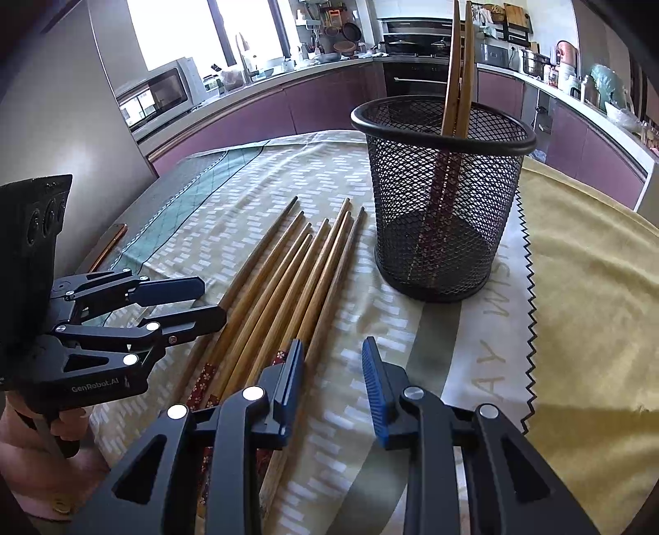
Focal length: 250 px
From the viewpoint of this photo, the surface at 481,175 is 8 centimeters away.
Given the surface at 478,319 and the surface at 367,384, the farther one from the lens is the surface at 478,319.
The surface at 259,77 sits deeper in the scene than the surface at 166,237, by 96 centimeters.
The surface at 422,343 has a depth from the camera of 12 centimeters.
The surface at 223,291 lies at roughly 18 centimeters from the camera.
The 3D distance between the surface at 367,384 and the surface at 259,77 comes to 185 centimeters.
